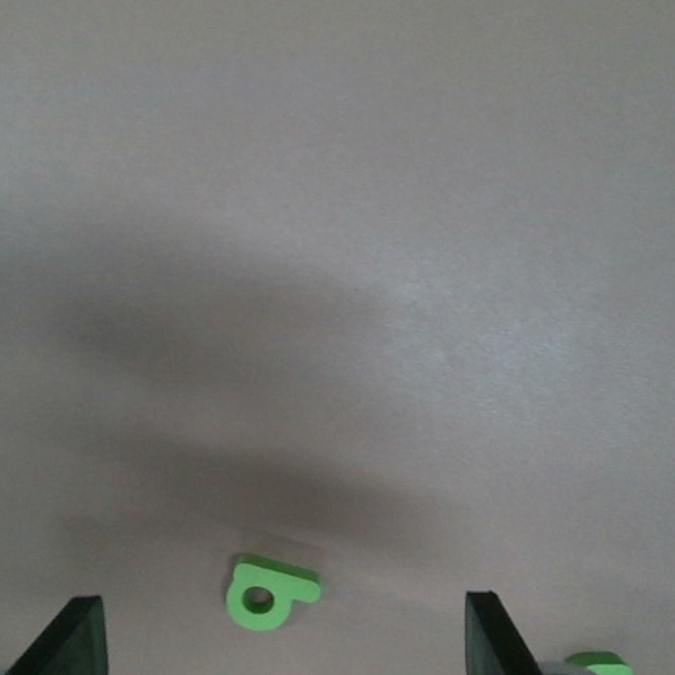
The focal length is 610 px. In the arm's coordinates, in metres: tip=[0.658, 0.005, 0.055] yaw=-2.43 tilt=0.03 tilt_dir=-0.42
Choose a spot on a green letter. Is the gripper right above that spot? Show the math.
Green letter: at (268, 595)
Going straight down, the gripper lands at: (297, 528)
Gap right in the image ~ -0.011 m
Gap up in the image ~ -0.026 m
Image right, in the arm's axes = (cos(yaw), sin(yaw)) = (cos(-2.43), sin(-2.43)) = (-0.757, -0.653)
Image up, in the arm's axes = (-sin(yaw), cos(yaw)) = (0.653, -0.757)
Move = gap right * image right + gap up * image up = -0.011 * (-0.757, -0.653) + (-0.026) * (0.653, -0.757) = (-0.009, 0.027) m
Target = tip + move = (0.658, 0.005) + (-0.009, 0.027) = (0.649, 0.032) m
Distance to move = sqrt((-0.009)**2 + 0.027**2) = 0.028 m
Lined up (within 0.02 m)? 0.028 >= 0.02, so no
